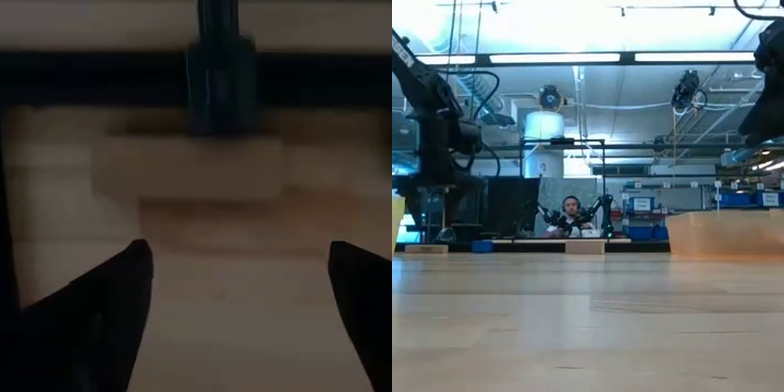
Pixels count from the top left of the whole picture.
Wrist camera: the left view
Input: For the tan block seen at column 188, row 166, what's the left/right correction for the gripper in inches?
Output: 0.8 inches to the left, more or less.
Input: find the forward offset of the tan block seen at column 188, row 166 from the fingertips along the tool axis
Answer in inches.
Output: Around 1.5 inches forward.
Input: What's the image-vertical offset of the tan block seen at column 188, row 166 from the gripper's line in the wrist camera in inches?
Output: Around 0.8 inches up, I think.
